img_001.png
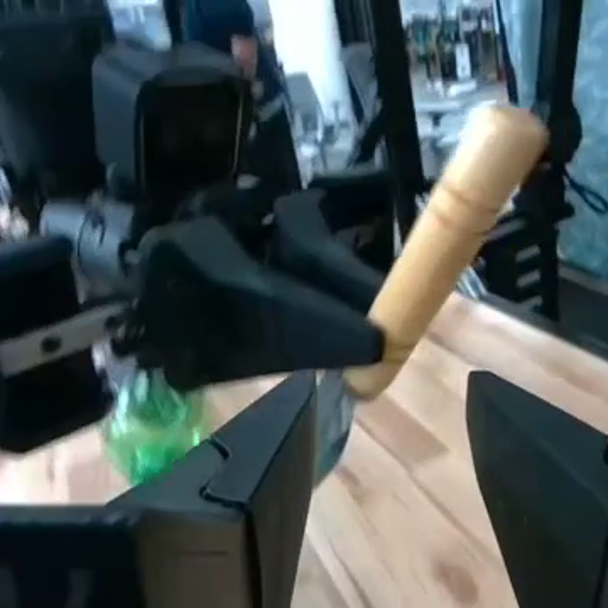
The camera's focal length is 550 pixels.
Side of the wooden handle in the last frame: right.
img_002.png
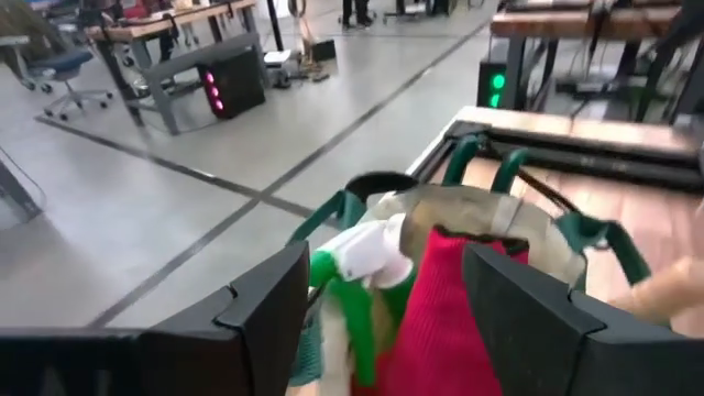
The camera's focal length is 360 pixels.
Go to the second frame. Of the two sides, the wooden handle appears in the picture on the right.
